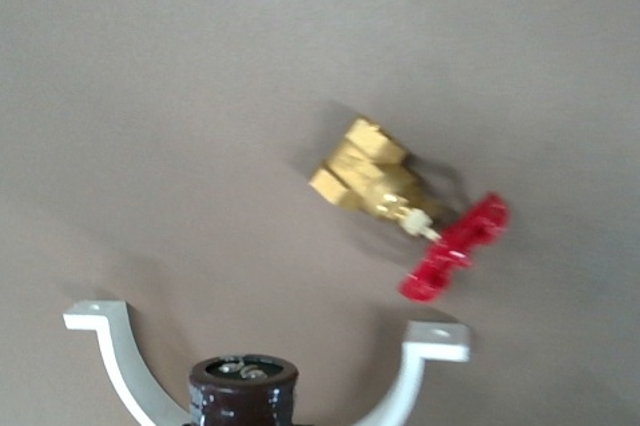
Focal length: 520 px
Suppose the red handle gets bumped leftward in the photo. Does that move it toward the centre? yes
If the image were flipped so that up becomes down, which side of the brass valve would the dark brown capacitor be on, left or right? left
Which side of the frame should the arm head for if it wants to avoid the red handle: left or right? left
Putting the dark brown capacitor into the spot the brass valve currently occupies means moving it which way in the image, left or right? right
